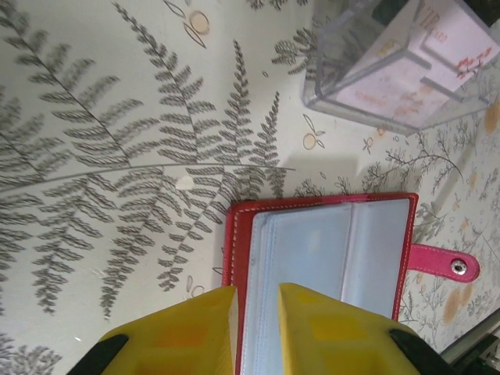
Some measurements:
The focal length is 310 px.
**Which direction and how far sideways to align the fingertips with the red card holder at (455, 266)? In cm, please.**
Lining my fingers up with the red card holder takes a sideways move of 14.4 centimeters to the right.

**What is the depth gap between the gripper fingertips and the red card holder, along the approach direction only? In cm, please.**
The along-axis distance from the fingertips to the red card holder works out to 10.2 centimeters.

